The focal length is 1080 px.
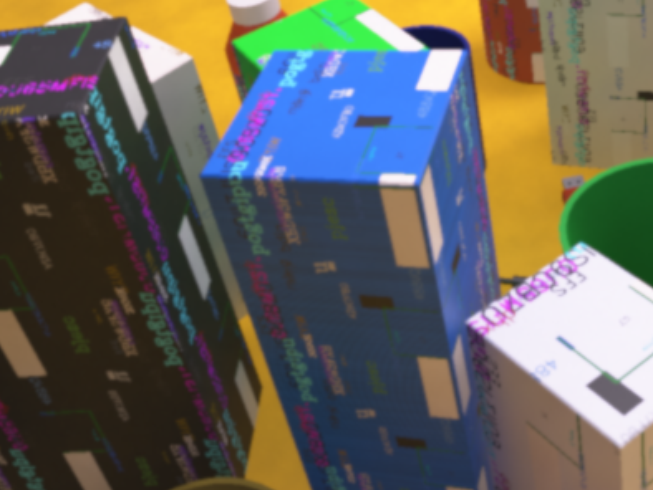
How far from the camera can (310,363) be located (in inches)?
16.06

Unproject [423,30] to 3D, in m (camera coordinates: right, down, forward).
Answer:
(0.057, -0.126, 0.630)

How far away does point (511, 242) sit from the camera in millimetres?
601

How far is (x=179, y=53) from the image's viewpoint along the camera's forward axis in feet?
1.66

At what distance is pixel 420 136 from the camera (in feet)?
1.14

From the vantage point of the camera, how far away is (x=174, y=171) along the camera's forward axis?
0.46 m

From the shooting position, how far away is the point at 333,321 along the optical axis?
387 millimetres

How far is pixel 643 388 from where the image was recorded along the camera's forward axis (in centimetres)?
35.7

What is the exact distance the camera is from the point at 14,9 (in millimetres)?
942
